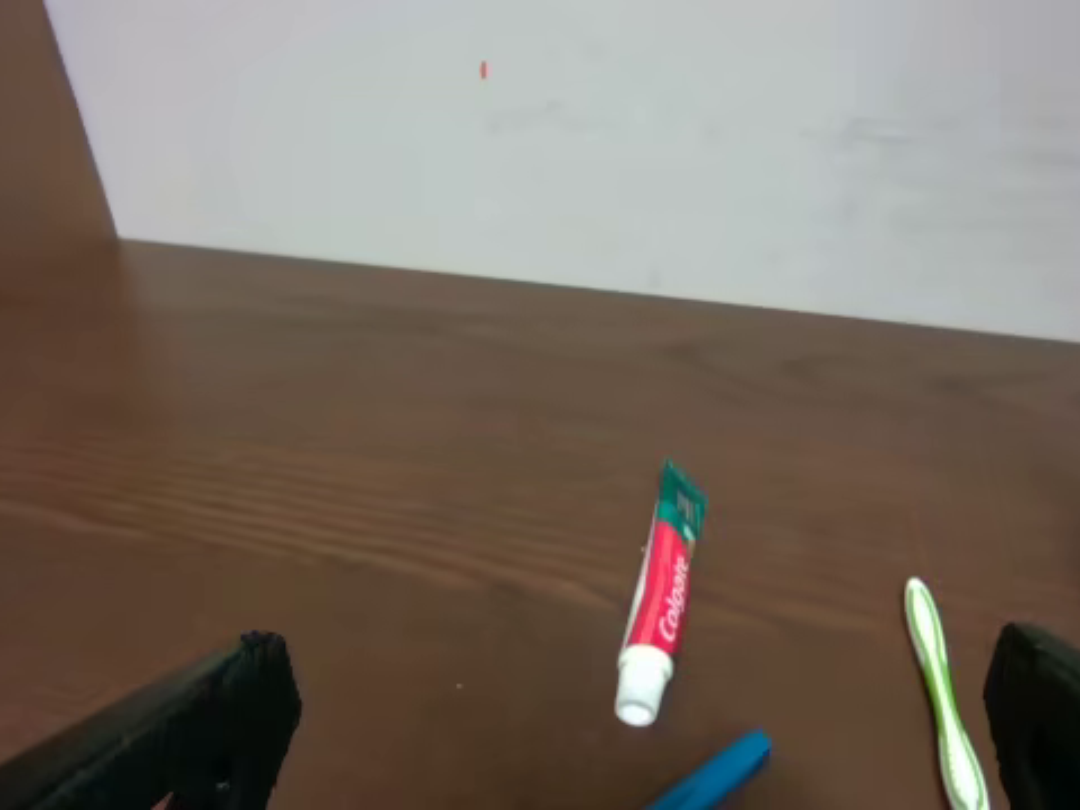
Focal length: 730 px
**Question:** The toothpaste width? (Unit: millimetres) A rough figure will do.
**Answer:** 23

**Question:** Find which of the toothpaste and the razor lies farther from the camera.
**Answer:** toothpaste

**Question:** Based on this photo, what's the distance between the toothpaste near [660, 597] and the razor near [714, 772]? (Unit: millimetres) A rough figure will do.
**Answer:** 75

